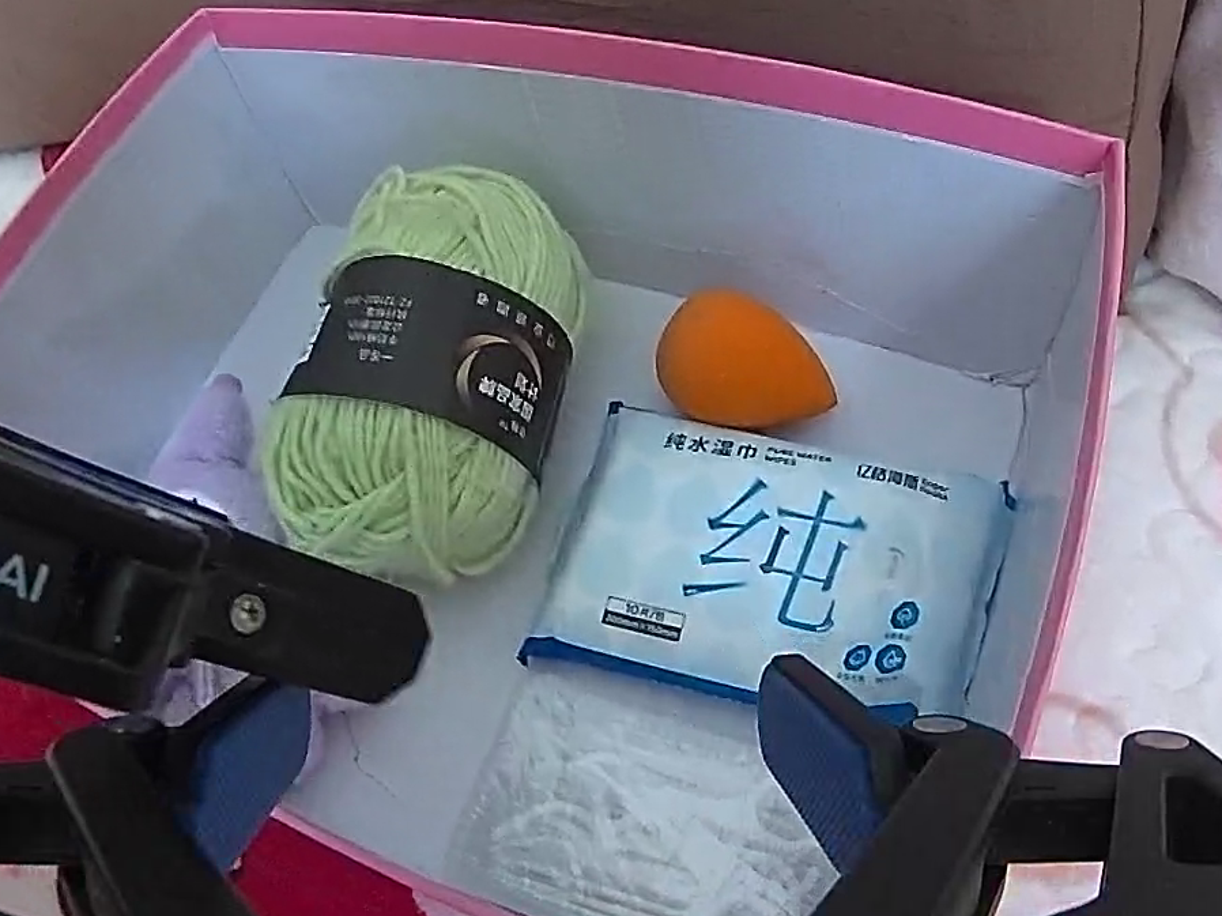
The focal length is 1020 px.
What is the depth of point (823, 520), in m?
0.266
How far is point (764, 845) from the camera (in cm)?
22.6
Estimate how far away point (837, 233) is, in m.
0.276
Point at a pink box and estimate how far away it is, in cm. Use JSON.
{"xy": [947, 247], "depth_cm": 26.0}
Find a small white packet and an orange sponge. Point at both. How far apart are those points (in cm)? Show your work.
Small white packet: at (713, 554), depth ~ 26.9 cm
Orange sponge: at (735, 364), depth ~ 28.7 cm
Gap across the image ~ 5.4 cm
Depth gap = 28.7 - 26.9 = 1.8 cm
Total distance = sqrt(gap across the image**2 + depth gap**2) = sqrt(5.4**2 + 1.8**2) = 5.7 cm
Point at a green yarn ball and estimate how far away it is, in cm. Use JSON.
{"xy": [373, 486], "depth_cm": 25.8}
